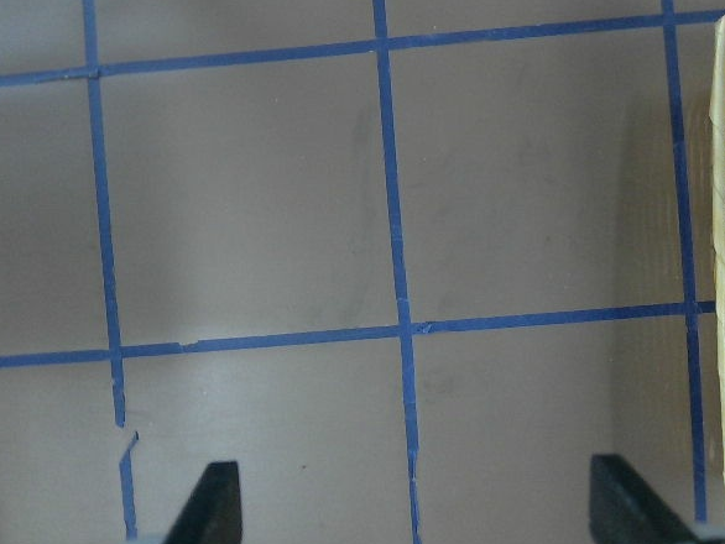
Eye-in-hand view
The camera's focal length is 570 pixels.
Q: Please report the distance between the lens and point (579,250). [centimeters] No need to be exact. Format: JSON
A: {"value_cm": 47}
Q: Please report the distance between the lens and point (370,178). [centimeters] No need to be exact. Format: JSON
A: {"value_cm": 47}
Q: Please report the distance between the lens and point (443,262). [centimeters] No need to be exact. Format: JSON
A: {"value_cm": 47}
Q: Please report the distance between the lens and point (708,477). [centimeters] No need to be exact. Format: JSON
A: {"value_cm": 47}
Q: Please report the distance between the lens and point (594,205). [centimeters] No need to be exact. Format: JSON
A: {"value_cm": 47}
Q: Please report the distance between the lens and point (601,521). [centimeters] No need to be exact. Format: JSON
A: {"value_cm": 14}
